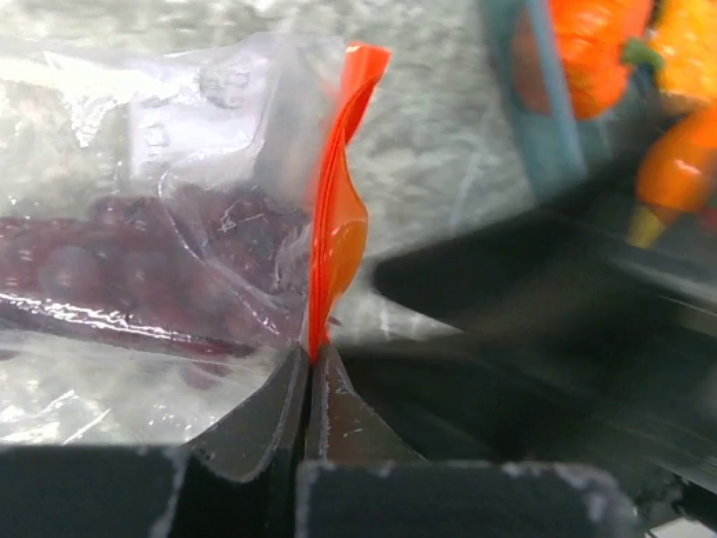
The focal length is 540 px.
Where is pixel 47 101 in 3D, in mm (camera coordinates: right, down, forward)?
(-138, -74, 236)

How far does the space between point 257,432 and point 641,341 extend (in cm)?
8.5

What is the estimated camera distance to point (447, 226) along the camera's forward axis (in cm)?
32.7

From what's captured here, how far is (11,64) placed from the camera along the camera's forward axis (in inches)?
8.99

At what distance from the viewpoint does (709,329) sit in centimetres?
11.2

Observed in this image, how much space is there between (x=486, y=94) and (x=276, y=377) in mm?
258

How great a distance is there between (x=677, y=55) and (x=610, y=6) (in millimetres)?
111

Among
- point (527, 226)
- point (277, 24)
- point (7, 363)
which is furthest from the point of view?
point (277, 24)

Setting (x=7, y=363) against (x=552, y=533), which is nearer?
(x=552, y=533)

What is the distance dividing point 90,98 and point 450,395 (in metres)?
0.209

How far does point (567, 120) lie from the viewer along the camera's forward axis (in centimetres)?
25.7

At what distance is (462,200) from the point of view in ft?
1.077

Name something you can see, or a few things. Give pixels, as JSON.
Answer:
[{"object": "zipper", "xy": [338, 222]}]

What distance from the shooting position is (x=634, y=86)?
351mm

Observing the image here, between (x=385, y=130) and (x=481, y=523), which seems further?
(x=385, y=130)

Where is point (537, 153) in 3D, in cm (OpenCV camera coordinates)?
(10.6, -6.8, 32.7)

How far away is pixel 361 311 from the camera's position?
0.315 m

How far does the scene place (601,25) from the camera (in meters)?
0.252
